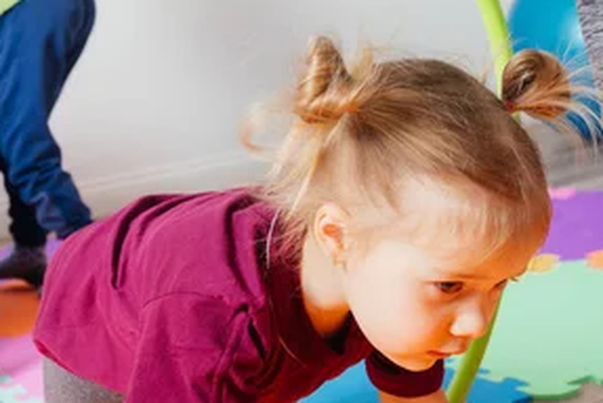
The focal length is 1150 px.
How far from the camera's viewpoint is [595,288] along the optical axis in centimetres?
198

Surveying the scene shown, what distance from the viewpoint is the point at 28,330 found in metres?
2.15

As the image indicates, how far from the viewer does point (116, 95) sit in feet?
9.66

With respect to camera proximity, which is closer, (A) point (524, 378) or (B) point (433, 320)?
(B) point (433, 320)

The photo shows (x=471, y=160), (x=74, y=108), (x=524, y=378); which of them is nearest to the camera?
(x=471, y=160)

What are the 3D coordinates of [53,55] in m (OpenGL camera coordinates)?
(-0.48, 0.28, -2.23)

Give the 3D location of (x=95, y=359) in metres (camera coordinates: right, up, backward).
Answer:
(-0.20, -0.15, -1.10)

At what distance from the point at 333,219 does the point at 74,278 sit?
36 centimetres

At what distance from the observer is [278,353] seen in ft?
3.07

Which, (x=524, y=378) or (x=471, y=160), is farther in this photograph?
(x=524, y=378)

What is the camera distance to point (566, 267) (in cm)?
213

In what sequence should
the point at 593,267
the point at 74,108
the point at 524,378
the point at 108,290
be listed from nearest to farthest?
the point at 108,290
the point at 524,378
the point at 593,267
the point at 74,108

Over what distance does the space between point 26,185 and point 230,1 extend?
100cm

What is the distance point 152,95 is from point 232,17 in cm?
30

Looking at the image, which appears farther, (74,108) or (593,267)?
(74,108)

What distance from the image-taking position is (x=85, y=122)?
9.56ft

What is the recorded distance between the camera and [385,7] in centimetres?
332

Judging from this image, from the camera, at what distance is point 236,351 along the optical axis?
894 millimetres

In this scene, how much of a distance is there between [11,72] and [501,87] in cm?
145

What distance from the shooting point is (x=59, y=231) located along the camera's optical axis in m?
2.26

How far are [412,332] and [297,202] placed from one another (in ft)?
0.45

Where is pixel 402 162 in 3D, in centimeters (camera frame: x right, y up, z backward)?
(7, 3, -85)

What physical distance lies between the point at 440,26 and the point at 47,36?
1.57 meters
